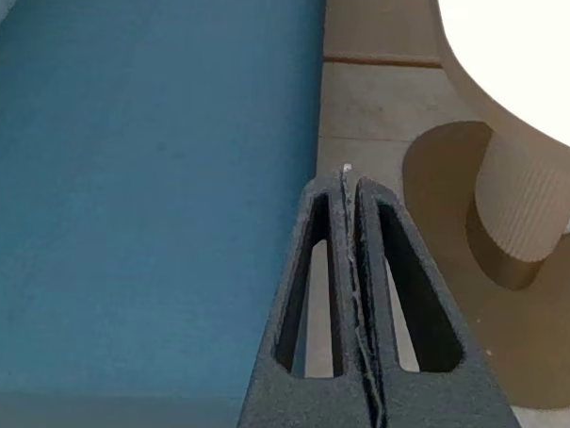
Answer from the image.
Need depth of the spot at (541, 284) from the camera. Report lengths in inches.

46.8

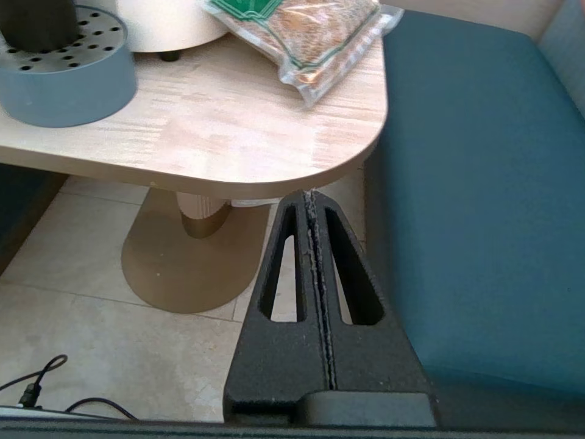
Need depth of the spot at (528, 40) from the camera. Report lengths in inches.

45.2

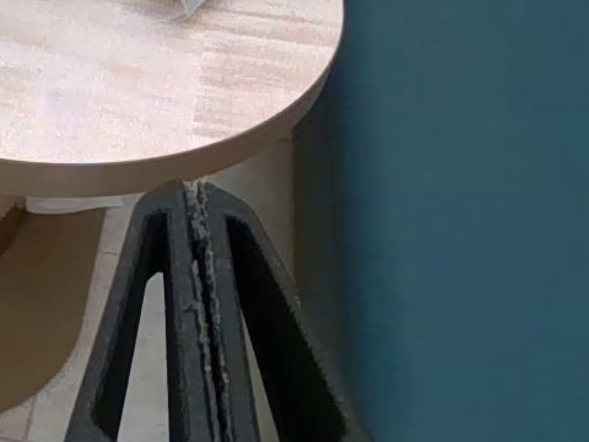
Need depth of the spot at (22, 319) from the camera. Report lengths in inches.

37.2

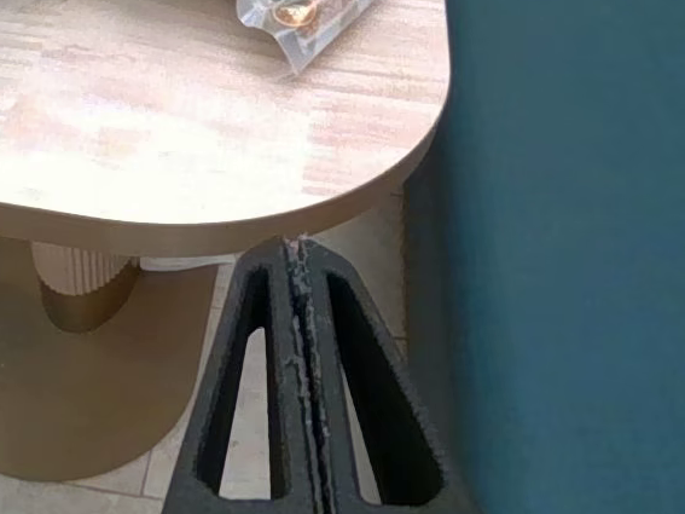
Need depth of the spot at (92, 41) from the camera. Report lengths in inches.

14.1

